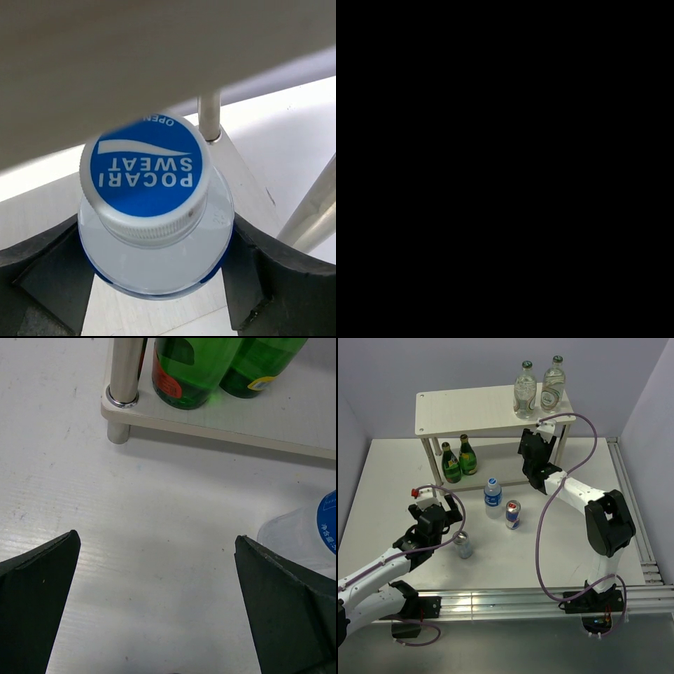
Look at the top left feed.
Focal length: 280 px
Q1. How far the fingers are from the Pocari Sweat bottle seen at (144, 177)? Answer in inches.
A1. Something like 2.8 in.

